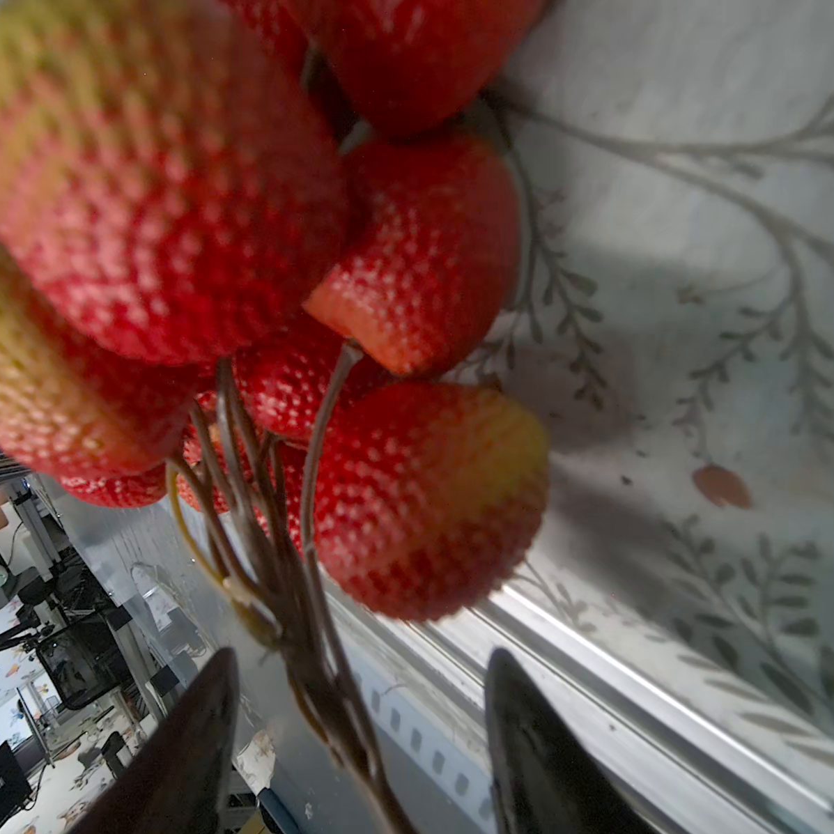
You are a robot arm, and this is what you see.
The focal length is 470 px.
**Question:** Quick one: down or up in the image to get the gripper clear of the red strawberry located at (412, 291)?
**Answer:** down

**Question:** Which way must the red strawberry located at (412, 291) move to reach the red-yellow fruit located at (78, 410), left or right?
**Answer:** left

